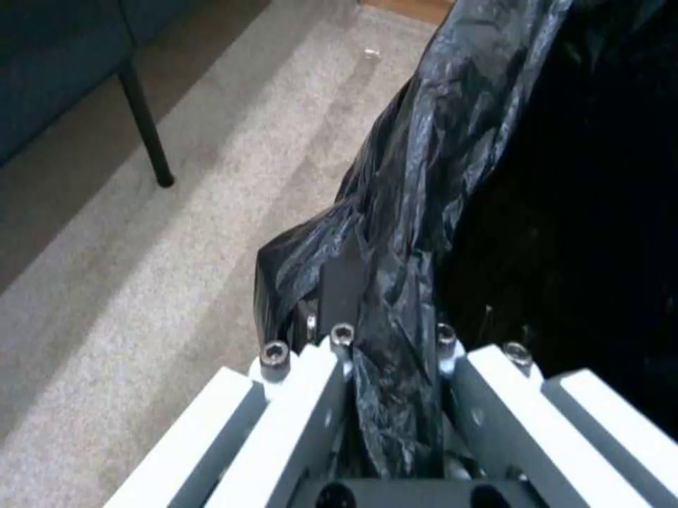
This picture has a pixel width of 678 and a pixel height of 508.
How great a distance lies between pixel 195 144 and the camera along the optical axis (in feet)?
2.225

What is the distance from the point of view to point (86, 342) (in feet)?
1.556

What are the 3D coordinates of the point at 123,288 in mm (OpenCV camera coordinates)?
(-324, 41, 517)

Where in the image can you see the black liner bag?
(395, 282)

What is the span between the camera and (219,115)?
725 mm

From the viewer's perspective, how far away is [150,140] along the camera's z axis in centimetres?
57.2

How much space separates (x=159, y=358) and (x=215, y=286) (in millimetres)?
107

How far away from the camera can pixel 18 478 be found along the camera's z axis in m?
0.393

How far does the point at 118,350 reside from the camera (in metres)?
0.471

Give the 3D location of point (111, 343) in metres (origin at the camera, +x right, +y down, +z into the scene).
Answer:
(-0.317, 0.094, 0.476)

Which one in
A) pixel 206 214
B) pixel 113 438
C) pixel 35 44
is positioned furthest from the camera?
pixel 206 214

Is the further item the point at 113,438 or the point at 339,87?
the point at 339,87

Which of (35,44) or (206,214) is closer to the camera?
(35,44)

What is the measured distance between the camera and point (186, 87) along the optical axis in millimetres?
765

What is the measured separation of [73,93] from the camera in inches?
16.20

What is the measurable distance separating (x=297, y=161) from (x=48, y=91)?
375 mm

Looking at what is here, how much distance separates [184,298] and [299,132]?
341mm

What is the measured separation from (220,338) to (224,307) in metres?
0.037
